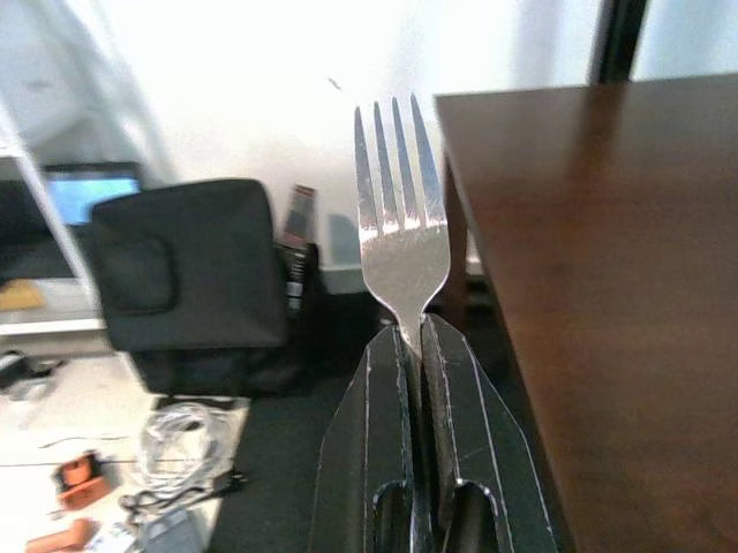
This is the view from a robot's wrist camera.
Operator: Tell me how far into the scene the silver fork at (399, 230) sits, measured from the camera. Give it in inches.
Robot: It's roughly 5.0 in from the lens.
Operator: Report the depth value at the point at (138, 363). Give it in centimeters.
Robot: It's roughly 104.9 cm from the lens.
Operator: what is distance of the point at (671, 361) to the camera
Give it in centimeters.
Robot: It's about 24.8 cm away.
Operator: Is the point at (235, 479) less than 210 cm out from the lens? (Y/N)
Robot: Y
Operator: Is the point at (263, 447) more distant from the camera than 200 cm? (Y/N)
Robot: N
